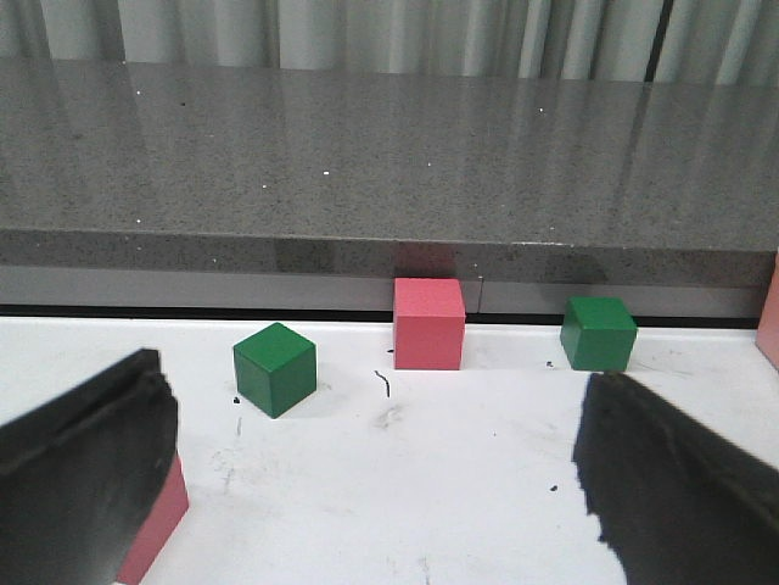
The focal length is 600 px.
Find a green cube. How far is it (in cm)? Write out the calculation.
Pixel: (276, 358)
Edges: (239, 392), (310, 343)
Size in pixels = sqrt((310 - 239)^2 + (392 - 343)^2) = 86 px
Physical size: about 7.3 cm
Distance = focal length * physical size / size in pixels = 600 * 7.3 / 86 = 50.9 cm
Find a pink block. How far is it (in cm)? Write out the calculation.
Pixel: (429, 304)
Edges: (429, 279), (429, 368)
Size in pixels = 368 - 279 = 89 px
Physical size: about 8.0 cm
Distance = focal length * physical size / size in pixels = 600 * 8.0 / 89 = 53.9 cm
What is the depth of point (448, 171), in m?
0.69
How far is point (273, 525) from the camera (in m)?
0.40
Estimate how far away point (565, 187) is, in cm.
66.0
